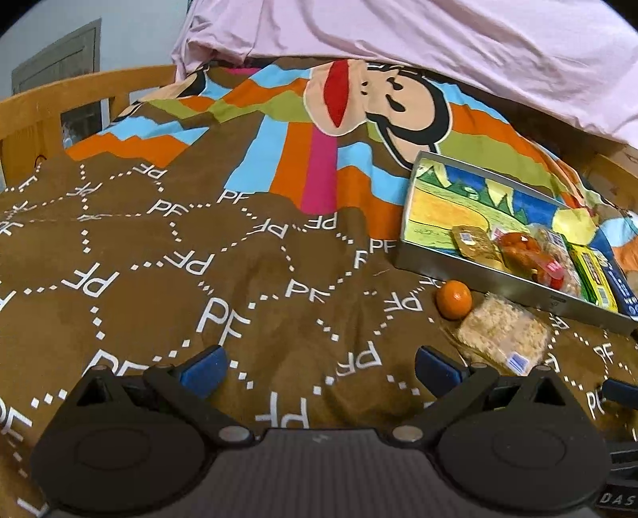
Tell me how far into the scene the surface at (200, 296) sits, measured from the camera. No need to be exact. 170 millimetres
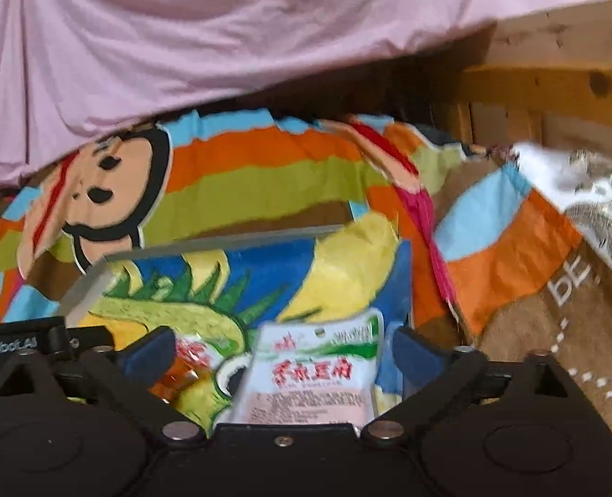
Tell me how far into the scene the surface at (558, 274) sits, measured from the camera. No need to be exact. 178 millimetres
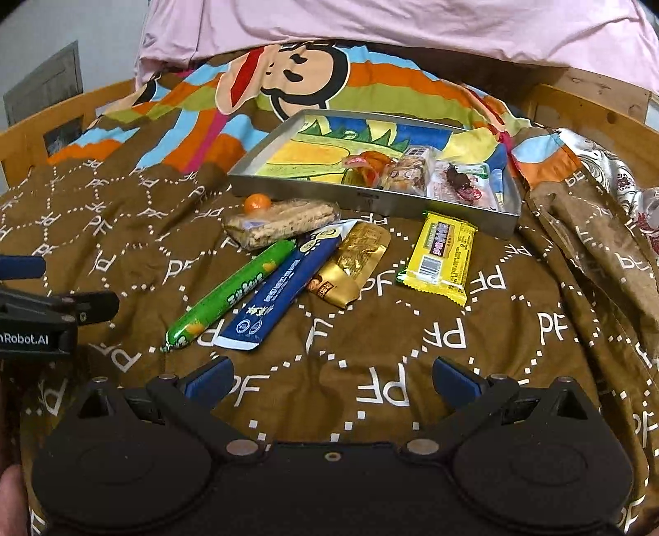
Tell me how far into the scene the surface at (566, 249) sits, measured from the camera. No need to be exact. 238 millimetres
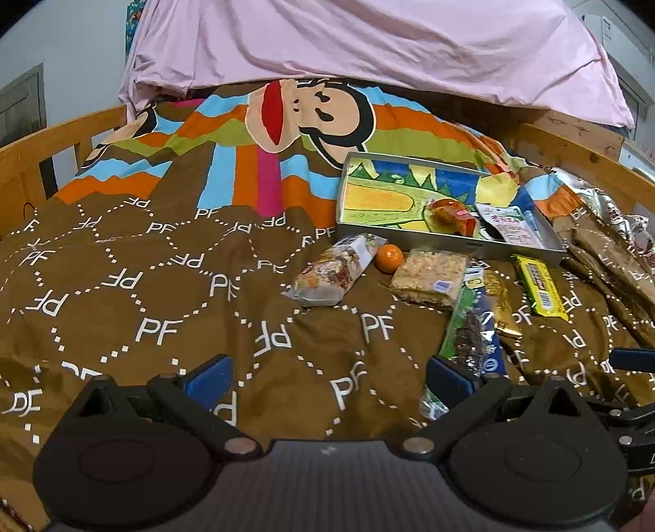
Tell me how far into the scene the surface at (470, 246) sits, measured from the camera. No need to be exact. 362 millimetres
